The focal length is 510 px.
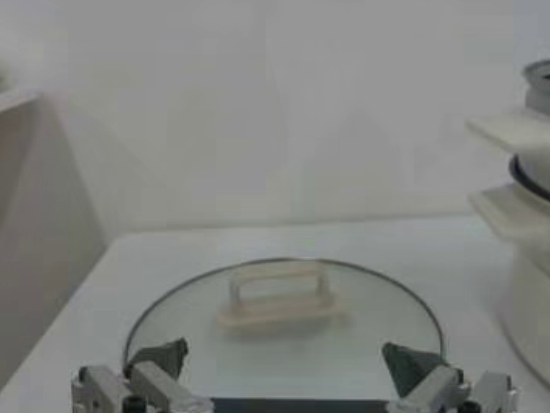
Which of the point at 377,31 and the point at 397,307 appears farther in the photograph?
the point at 377,31

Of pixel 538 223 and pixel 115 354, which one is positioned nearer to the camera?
pixel 538 223

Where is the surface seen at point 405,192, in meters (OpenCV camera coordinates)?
(0.171, -0.018, 0.674)

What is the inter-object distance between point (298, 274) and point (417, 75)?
0.322 metres

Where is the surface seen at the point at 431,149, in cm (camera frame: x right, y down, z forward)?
(19.9, -7.2, 65.2)

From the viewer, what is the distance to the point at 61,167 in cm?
67.9

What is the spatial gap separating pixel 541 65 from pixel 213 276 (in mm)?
367

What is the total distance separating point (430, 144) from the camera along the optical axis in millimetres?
650

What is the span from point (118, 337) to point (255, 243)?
223mm

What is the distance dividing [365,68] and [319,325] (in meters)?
0.323

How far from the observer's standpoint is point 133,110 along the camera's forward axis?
64.9 centimetres

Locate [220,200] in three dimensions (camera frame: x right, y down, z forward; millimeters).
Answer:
(-74, -8, 687)

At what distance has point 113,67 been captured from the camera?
2.067ft

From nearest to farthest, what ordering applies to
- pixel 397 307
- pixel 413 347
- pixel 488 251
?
pixel 413 347 < pixel 397 307 < pixel 488 251

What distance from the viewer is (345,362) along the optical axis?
1.353ft

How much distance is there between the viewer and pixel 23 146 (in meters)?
0.669

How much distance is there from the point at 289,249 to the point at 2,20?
0.443 metres

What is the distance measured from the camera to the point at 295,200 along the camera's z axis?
26.87 inches

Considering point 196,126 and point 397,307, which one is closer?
point 397,307

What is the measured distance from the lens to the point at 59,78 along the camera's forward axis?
637 millimetres

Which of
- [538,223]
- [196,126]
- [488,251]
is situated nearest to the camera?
[538,223]

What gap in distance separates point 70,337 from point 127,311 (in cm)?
6.0

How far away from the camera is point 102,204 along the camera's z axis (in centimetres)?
69.6
